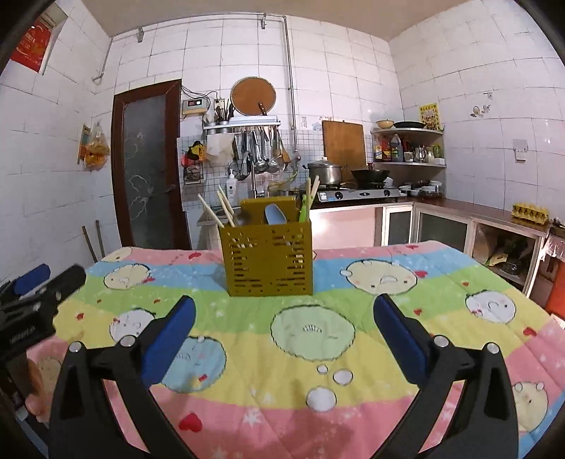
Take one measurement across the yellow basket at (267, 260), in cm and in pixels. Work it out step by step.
Real size ≈ 15.1 cm
Edges: (223, 261), (312, 258)
Size in the image = sqrt((312 - 223)^2 + (261 - 258)^2) = 89 px
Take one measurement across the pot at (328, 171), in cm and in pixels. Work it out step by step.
Real size ≈ 18.6 cm
Edges: (319, 160), (330, 185)
Size in the image = sqrt((330 - 319)^2 + (185 - 160)^2) = 27 px
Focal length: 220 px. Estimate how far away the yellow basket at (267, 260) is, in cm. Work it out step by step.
Distance = focal length * real size / size in the image = 220 * 15.1 / 89 = 37.3 cm
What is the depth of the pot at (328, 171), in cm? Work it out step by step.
Distance = focal length * real size / size in the image = 220 * 18.6 / 27 = 151.6 cm
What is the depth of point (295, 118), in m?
1.657
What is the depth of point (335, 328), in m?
0.271
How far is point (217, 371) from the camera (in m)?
0.205
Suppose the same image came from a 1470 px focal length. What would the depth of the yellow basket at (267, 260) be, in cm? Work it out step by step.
Distance = focal length * real size / size in the image = 1470 * 15.1 / 89 = 249.4 cm
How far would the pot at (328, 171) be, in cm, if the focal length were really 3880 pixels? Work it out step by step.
Distance = focal length * real size / size in the image = 3880 * 18.6 / 27 = 2672.9 cm
